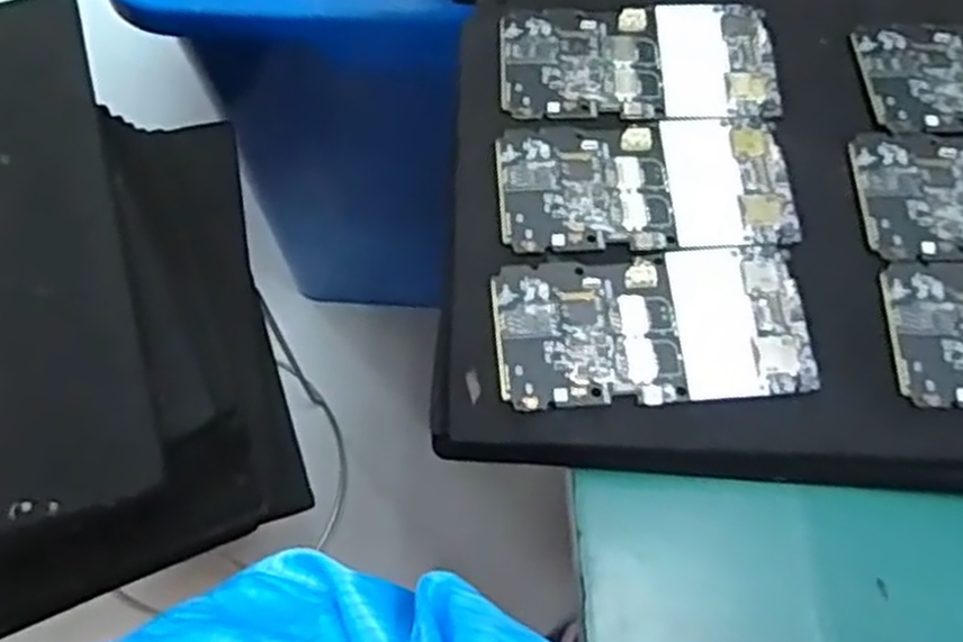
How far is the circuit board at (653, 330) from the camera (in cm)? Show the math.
Edge pixels: (495, 340), (805, 320)
True span: about 13.4 cm
Apparent span = sqrt((805 - 495)^2 + (340 - 320)^2) = 311 px
Focal length: about 900 px
Depth = focal length * true span / apparent span = 900 * 13.4 / 311 = 38.8 cm
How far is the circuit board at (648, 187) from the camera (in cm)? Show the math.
Edge pixels: (497, 195), (790, 182)
True span: about 13.4 cm
Apparent span = sqrt((790 - 497)^2 + (195 - 182)^2) = 293 px
Depth = focal length * true span / apparent span = 900 * 13.4 / 293 = 41.2 cm
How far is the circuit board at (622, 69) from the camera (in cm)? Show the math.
Edge pixels: (499, 62), (774, 62)
True span: about 13.5 cm
Apparent span = 774 - 499 = 275 px
Depth = focal length * true span / apparent span = 900 * 13.5 / 275 = 44.2 cm
